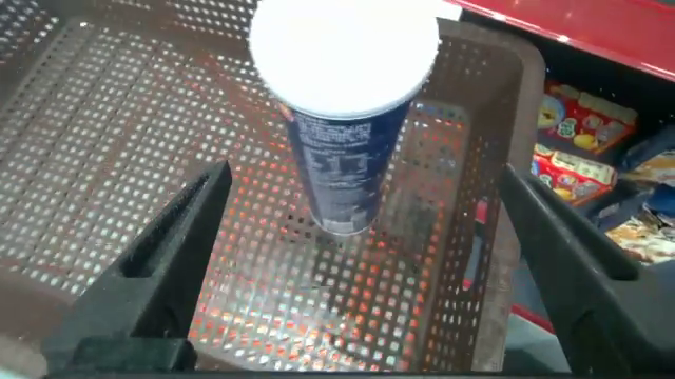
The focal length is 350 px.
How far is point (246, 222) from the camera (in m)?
0.324
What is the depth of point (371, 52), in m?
0.129
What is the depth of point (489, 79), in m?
0.314
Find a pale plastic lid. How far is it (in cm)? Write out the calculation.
Location: (343, 52)
Edges: (253, 59), (434, 59)
Span in the image = 434 - 253 = 181 px
Physical span ≈ 6.7 cm
Depth = focal length * physical span / span in the image = 350 * 6.7 / 181 = 13.0 cm
